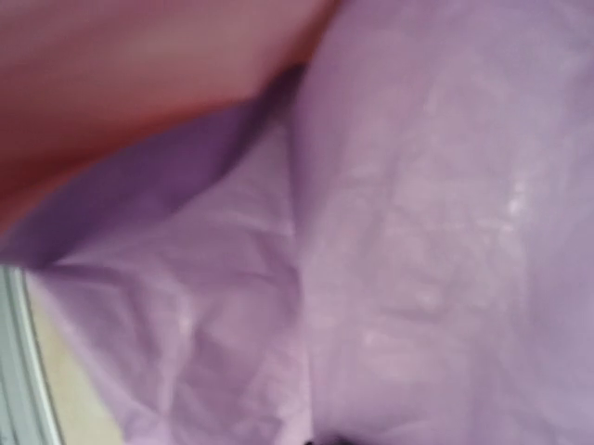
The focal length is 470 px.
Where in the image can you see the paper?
(390,241)

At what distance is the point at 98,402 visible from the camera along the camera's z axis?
15.2 centimetres

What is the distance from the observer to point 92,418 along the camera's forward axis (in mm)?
155

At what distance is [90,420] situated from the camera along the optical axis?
0.510 ft

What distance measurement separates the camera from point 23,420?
0.608ft

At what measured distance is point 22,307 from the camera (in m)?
0.193

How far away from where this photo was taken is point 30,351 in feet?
0.611

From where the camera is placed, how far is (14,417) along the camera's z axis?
191mm

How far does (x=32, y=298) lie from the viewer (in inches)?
7.42
